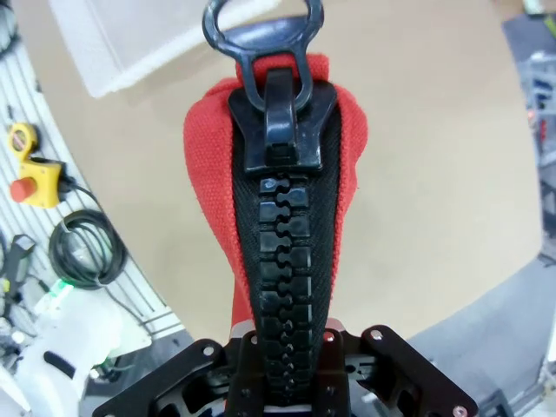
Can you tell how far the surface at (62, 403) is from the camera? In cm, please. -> Approx. 32.7 cm.
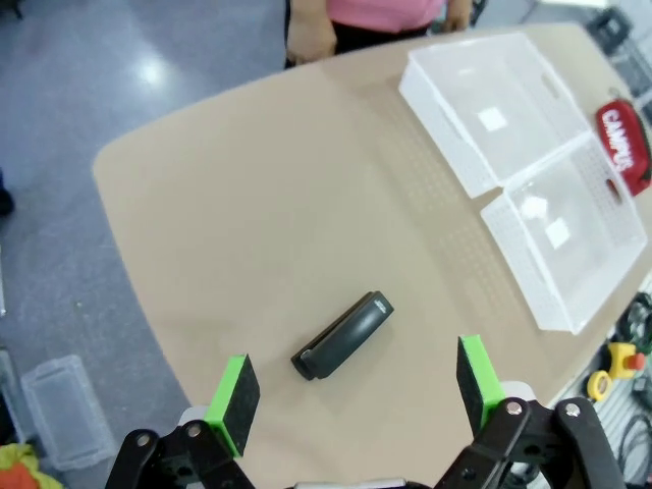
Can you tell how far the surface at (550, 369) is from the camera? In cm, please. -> Approx. 45.7 cm.
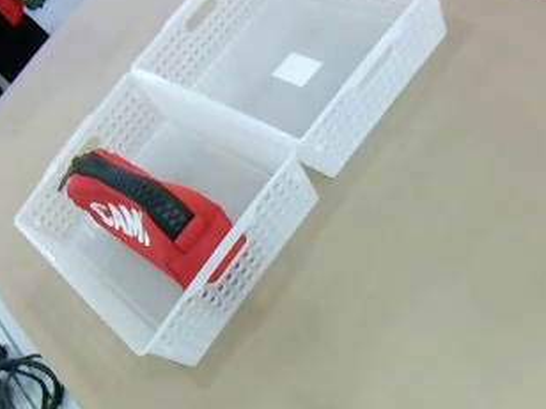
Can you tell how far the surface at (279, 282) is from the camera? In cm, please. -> Approx. 56.3 cm.
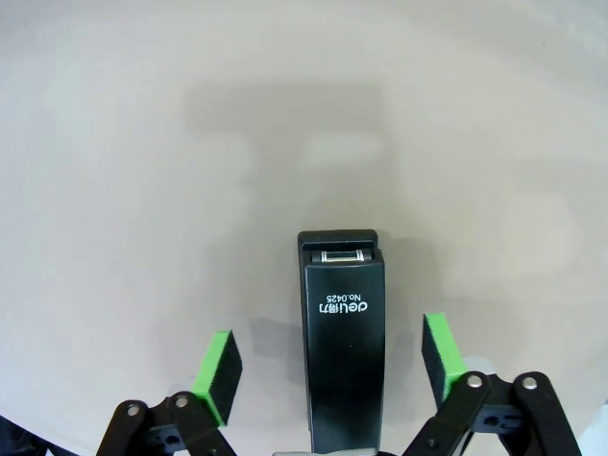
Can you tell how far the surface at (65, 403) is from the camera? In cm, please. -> Approx. 19.4 cm.
